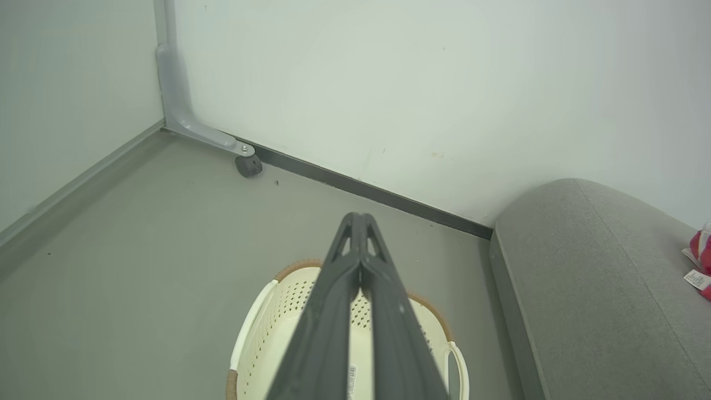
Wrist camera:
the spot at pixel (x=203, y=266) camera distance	0.520m
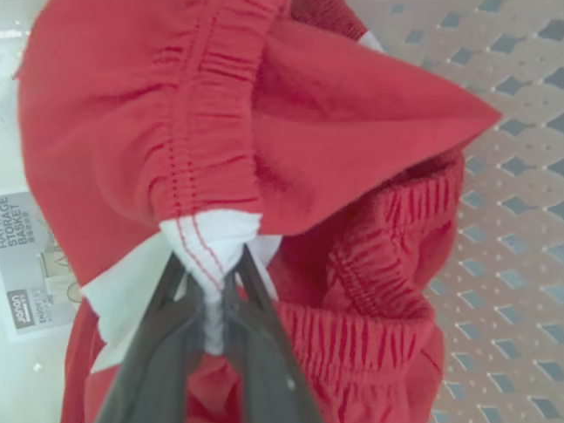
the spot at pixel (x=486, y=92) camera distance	0.153m
